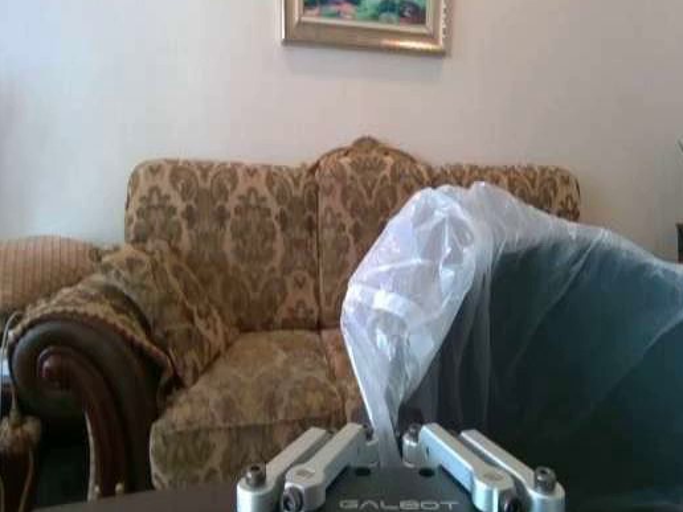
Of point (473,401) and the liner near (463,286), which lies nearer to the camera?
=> liner near (463,286)
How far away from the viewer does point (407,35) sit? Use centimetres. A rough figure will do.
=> 210
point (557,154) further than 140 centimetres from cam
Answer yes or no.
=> yes
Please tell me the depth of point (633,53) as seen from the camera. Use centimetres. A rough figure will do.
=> 235
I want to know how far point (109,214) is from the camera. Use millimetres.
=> 1954
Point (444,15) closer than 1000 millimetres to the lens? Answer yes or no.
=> no
